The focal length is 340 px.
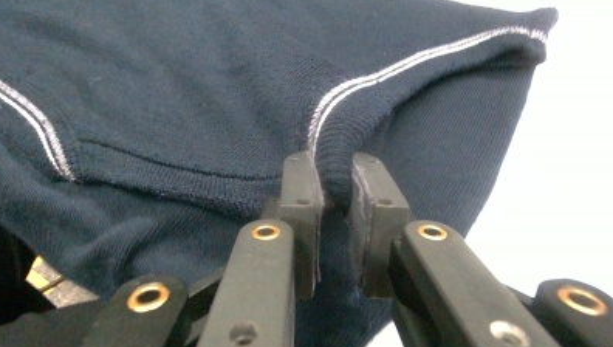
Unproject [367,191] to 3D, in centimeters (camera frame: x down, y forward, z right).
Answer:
(0.5, 8.6, 1.5)

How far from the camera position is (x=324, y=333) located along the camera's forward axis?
0.097m

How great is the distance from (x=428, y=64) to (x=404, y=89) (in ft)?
0.082

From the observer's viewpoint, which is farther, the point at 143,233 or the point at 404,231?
the point at 143,233

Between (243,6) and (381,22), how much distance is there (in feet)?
0.279

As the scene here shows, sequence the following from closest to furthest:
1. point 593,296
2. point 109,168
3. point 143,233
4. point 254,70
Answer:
point 593,296, point 143,233, point 109,168, point 254,70

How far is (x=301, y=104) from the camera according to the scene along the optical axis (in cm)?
15.5

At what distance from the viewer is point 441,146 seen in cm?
15.5

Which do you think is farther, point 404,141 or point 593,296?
point 404,141

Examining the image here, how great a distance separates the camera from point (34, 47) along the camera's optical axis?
0.658 feet

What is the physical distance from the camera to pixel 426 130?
161 millimetres

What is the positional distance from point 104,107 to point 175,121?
0.040 meters

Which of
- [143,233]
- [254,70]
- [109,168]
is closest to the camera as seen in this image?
[143,233]

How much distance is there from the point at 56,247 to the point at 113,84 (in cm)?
9.0

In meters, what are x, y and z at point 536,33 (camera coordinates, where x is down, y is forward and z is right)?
(-0.077, 0.183, 0.126)

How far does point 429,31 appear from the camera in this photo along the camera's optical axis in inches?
7.49

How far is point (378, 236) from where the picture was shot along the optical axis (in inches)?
3.14

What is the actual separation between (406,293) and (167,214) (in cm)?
9.8

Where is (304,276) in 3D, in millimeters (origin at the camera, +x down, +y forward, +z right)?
(25, 81, -1)

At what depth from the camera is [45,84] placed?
181 millimetres

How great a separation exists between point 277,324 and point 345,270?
0.055 metres

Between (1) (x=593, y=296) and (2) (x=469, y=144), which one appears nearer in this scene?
(1) (x=593, y=296)

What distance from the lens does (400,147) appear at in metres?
0.155
